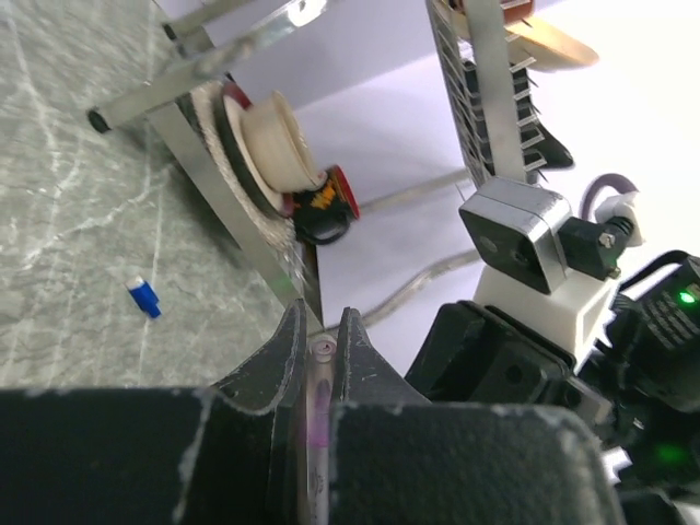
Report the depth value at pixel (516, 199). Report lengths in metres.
I'd estimate 0.17 m.
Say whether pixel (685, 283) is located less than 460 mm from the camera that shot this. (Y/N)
Y
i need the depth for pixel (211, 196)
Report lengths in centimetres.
45 cm or so.
